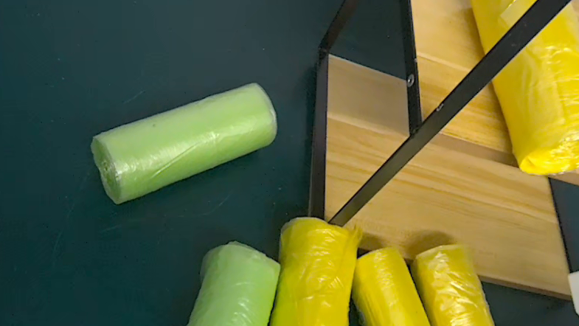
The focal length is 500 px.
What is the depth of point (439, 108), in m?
0.264
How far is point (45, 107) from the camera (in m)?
0.381
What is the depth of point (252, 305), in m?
0.329
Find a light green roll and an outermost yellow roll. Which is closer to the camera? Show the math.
Light green roll: pixel (169, 146), depth ≈ 36.2 cm
Outermost yellow roll: pixel (552, 94), depth ≈ 27.0 cm
Comparison: 27.0 < 36.2
Closer: outermost yellow roll
